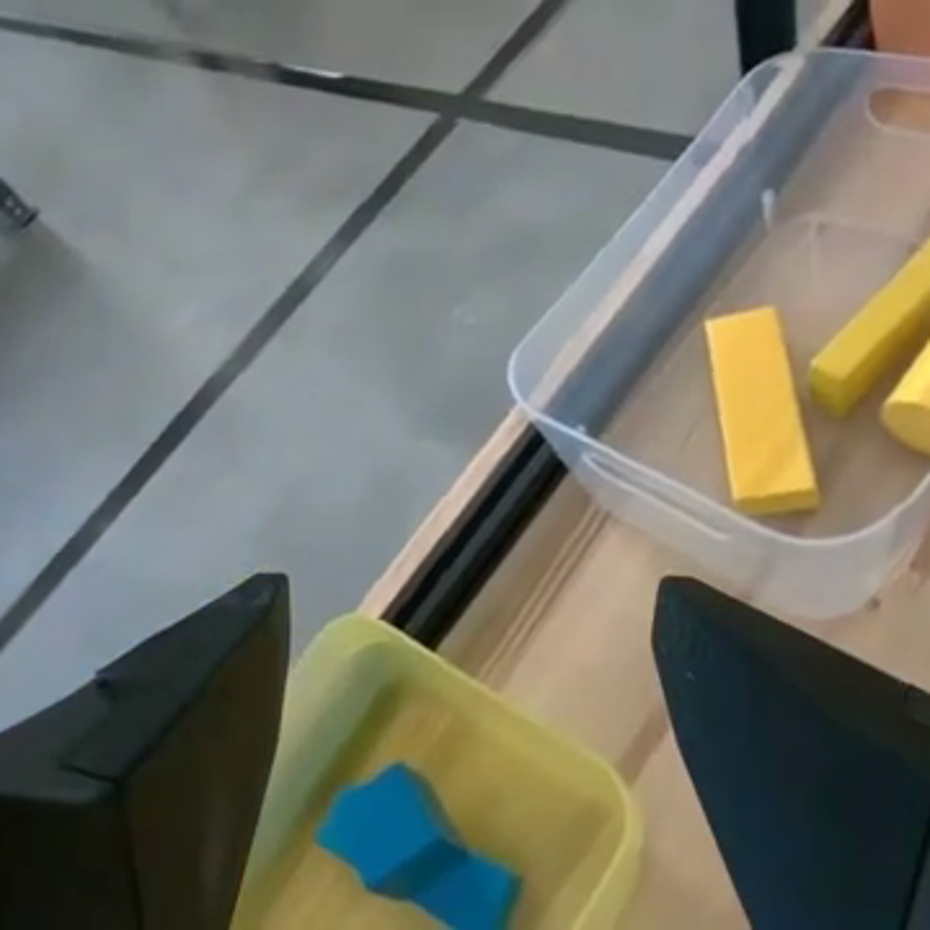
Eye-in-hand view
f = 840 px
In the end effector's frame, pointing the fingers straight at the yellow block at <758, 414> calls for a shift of 0.124 meters right and 0.034 meters down.
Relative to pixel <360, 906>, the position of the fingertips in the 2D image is higher.
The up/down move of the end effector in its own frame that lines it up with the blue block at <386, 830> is 0.148 meters down.
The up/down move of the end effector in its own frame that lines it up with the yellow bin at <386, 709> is 0.149 meters down.
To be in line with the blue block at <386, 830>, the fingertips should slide 0.019 meters left.
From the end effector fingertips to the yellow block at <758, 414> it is 0.253 meters.
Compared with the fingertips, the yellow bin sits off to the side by 0.021 meters left.
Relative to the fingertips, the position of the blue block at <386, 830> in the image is lower.
